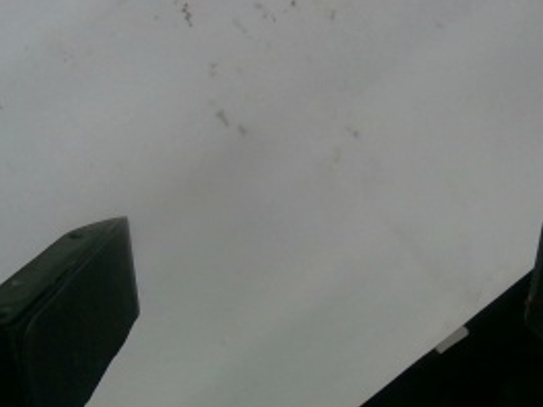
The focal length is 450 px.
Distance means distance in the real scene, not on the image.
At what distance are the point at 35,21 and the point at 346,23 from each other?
12.8cm

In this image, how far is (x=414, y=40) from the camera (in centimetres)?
20.6

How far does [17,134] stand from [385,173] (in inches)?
6.39

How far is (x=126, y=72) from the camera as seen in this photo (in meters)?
0.187

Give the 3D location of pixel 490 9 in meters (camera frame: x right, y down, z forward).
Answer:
(0.104, -0.093, 0.209)

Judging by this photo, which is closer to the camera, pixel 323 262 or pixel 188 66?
pixel 188 66

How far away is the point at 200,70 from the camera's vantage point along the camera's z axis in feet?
0.631

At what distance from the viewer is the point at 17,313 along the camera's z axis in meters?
0.063

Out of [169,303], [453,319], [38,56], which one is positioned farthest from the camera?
[453,319]

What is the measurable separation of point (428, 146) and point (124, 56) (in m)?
0.145

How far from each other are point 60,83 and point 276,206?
104 millimetres

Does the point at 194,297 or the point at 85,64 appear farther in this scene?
the point at 194,297

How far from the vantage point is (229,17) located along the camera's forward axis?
190mm

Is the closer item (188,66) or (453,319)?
(188,66)

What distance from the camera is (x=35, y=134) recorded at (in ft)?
0.610

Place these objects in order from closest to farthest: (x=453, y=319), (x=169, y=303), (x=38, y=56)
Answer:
(x=38, y=56), (x=169, y=303), (x=453, y=319)

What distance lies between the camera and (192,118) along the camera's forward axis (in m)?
0.195

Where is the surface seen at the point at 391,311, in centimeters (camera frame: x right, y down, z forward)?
(6.2, 5.6, 22.8)

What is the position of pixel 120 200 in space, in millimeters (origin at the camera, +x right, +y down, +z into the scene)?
(-65, -1, 196)

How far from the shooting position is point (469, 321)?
24.4 centimetres

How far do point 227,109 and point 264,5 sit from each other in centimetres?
4.7

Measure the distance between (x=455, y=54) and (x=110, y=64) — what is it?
0.157m

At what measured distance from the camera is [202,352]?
8.46 inches
